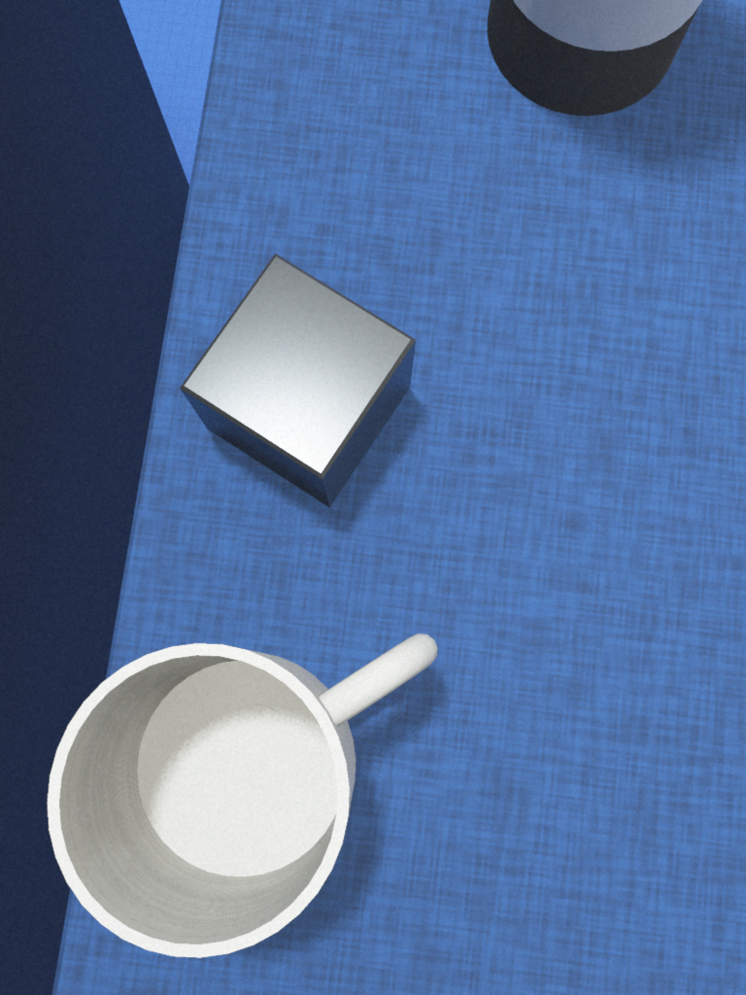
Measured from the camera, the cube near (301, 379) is 302 millimeters away.
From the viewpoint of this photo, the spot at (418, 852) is 328 millimeters away.
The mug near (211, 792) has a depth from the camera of 328 millimeters.
